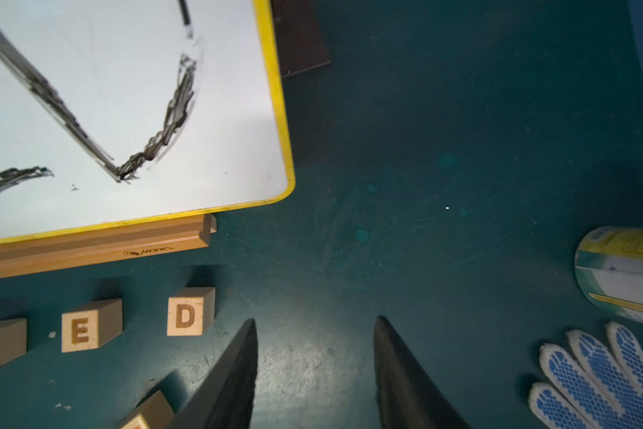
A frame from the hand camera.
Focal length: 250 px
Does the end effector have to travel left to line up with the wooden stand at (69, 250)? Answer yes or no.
Yes
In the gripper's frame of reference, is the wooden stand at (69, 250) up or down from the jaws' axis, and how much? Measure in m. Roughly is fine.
Down: 0.03 metres
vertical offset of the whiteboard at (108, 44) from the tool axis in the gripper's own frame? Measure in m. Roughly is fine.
Up: 0.10 metres
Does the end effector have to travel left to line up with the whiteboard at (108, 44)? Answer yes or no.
Yes
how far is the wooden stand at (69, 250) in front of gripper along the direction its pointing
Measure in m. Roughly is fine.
0.09 metres
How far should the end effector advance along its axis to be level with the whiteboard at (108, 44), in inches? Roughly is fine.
2 inches
